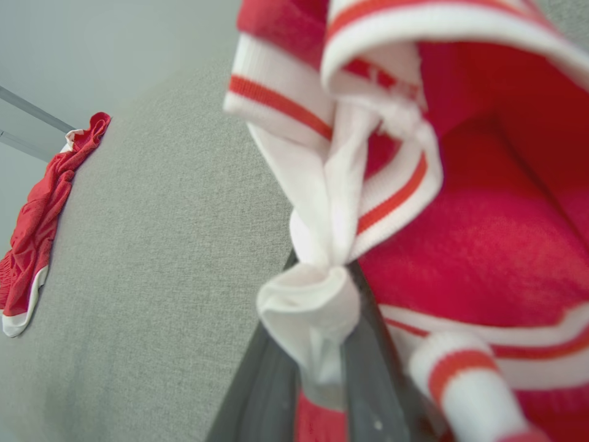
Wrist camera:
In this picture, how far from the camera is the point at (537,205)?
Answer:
approximately 9.8 cm
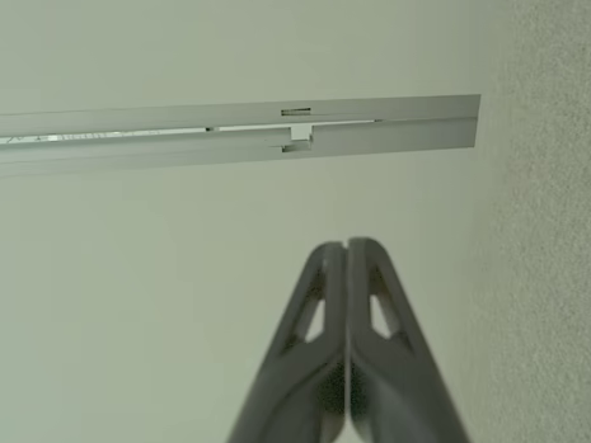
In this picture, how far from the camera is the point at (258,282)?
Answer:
approximately 88.3 cm
